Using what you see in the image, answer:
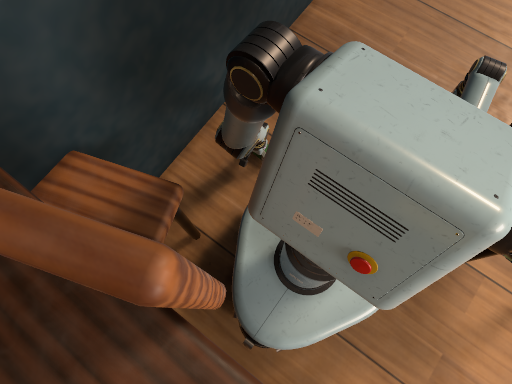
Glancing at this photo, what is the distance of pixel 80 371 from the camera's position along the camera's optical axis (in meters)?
0.545

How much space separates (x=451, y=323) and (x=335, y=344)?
0.410m

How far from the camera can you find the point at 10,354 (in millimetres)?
554

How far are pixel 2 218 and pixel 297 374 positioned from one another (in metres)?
1.175

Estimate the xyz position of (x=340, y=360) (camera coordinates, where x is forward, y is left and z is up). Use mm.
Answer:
(1255, -286, -570)

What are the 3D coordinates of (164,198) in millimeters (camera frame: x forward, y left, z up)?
(908, 224, -16)

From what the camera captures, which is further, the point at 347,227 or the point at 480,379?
the point at 480,379

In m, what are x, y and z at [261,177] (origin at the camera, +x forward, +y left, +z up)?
(0.586, -0.009, 0.023)

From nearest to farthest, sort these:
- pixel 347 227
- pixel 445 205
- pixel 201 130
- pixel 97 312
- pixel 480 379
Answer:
pixel 445 205 < pixel 347 227 < pixel 97 312 < pixel 480 379 < pixel 201 130

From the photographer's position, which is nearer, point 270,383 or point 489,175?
point 489,175

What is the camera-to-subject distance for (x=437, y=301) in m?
1.308

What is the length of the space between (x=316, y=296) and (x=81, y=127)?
2.568 ft

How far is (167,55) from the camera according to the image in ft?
3.471

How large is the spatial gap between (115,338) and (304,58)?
500 millimetres

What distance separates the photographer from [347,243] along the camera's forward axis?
0.555 m

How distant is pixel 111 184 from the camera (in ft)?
3.024

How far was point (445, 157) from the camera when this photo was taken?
43.8 cm

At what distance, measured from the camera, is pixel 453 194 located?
41.6 cm

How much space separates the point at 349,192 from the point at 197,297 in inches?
9.28

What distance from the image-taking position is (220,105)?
1.555 m

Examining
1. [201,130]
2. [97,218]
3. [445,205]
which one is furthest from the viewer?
[201,130]

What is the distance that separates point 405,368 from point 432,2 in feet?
5.147

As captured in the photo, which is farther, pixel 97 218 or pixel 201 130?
pixel 201 130
